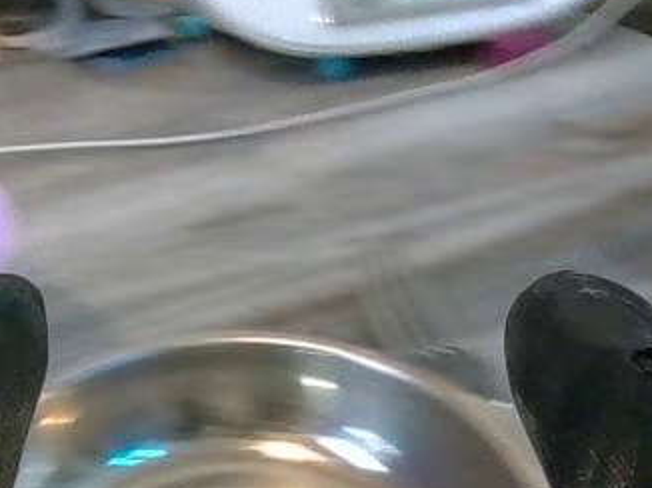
Checking: how far is the spot at (177, 289) from my camera right now? Use a full sentence.
Relative to the camera, the spot at (177, 289) sits at a depth of 11.3 inches.
Can you tell how much farther the camera is from the spot at (59, 5) than from the spot at (191, 131)? Use a full sentence.
The depth of the spot at (59, 5) exceeds that of the spot at (191, 131) by 5.7 inches.
how far away is the spot at (363, 247) from the camera in this shot
Use a full sentence.
Seen from the camera, the spot at (363, 247) lies at a depth of 12.2 inches.
Less than 3 inches between the lens and the spot at (509, 473)? (Y/N)
N
